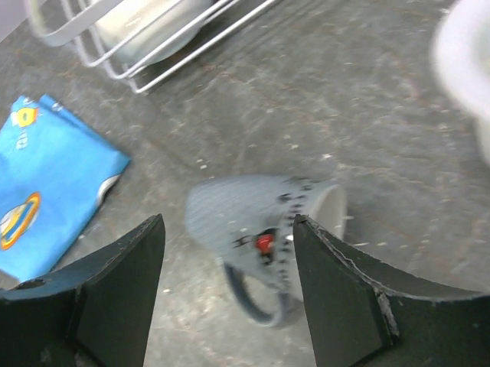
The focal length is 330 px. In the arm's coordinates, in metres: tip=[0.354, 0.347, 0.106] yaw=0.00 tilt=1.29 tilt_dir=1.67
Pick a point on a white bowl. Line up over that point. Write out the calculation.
White bowl: pixel (132, 53)
Going straight down, the gripper lands at: (248, 237)
Offset right in the image ≈ -0.098 m
Offset up in the image ≈ 0.165 m
Image right, in the arm's axes = (cos(yaw), sin(yaw)) = (cos(0.00), sin(0.00)) = (1.000, 0.000)
Image up, in the arm's axes = (-sin(yaw), cos(yaw)) = (0.000, 1.000)
Move = offset right · image right + offset up · image up = -0.098 · (1.000, 0.000) + 0.165 · (0.000, 1.000) = (-0.098, 0.165) m
New position = tip + move = (0.354, 0.347) + (-0.098, 0.165) = (0.256, 0.512) m
Length of the move = √((-0.098)² + 0.165²) = 0.192 m
Lined up before the move (within 0.02 m)? 0.192 ≥ 0.02, so no
